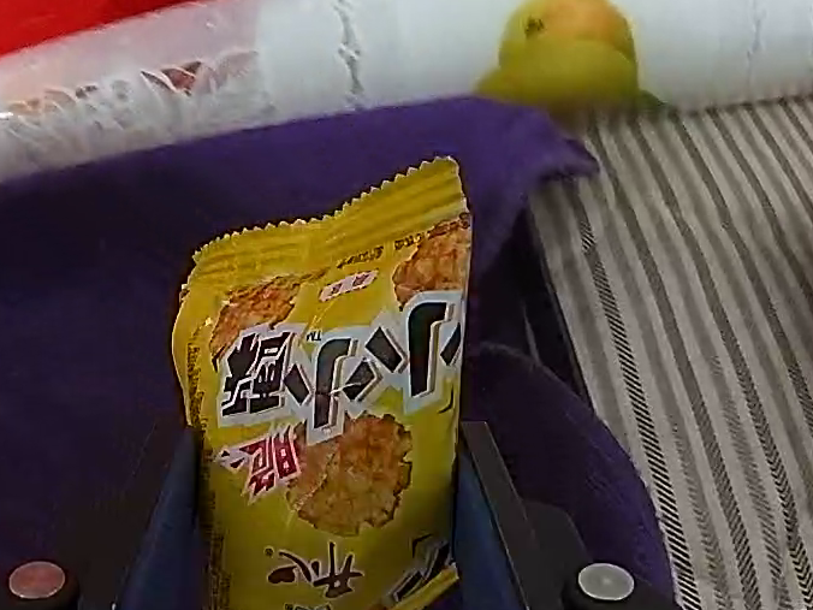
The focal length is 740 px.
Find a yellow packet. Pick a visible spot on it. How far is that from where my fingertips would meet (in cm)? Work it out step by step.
Where the fingertips would meet: pixel (327, 456), depth ≈ 12.9 cm
Yellow packet: pixel (331, 431), depth ≈ 10.2 cm
Ahead = object depth - fingertip depth = 10.2 - 12.9 = -2.7 cm
Right of the fingertips ≈ 0.0 cm
Down from the fingertips ≈ -1.1 cm
Straight-line distance = √(ahead² + right² + down²) = √((-2.7)² + 0.0² + (-1.1)²) = 2.9 cm
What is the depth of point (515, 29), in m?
0.190
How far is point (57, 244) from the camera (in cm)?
20.8
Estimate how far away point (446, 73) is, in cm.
19.5
